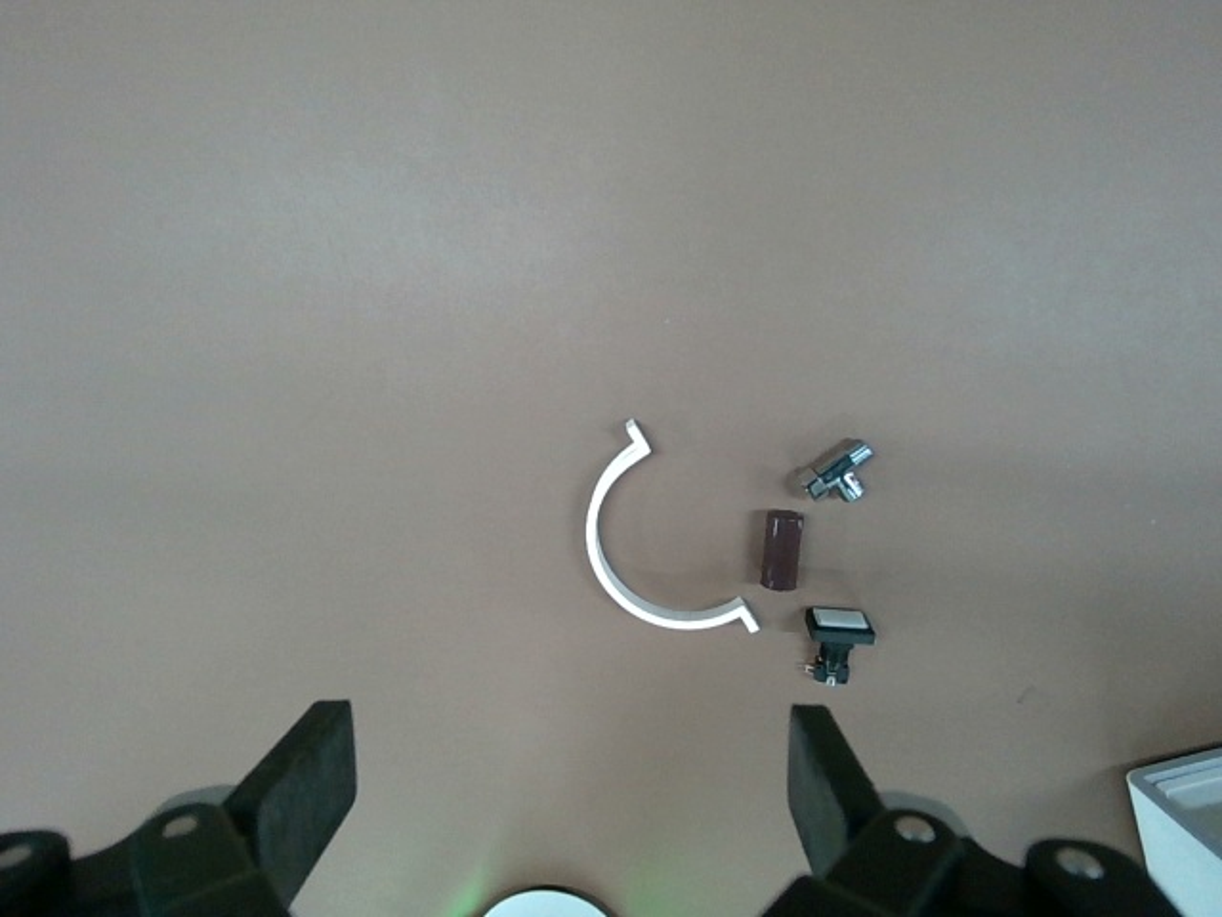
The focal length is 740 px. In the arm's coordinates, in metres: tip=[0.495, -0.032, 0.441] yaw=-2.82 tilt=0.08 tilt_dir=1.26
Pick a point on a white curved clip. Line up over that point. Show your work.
White curved clip: pixel (638, 449)
Going straight down, the gripper lands at: (628, 464)
Error right in the image ≈ 0.008 m
Error up in the image ≈ 0.012 m
Image right, in the arm's axes = (cos(yaw), sin(yaw)) = (cos(-2.82), sin(-2.82)) = (-0.949, -0.316)
Image up, in the arm's axes = (-sin(yaw), cos(yaw)) = (0.316, -0.949)
Move = error right × image right + error up × image up = 0.008 × (-0.949, -0.316) + 0.012 × (0.316, -0.949) = (-0.004, -0.014) m
New position = tip + move = (0.495, -0.032) + (-0.004, -0.014) = (0.491, -0.046) m
Length of the move = √((-0.004)² + (-0.014)²) = 0.015 m
Lined up before the move (within 0.02 m)? 0.015 < 0.02, so yes
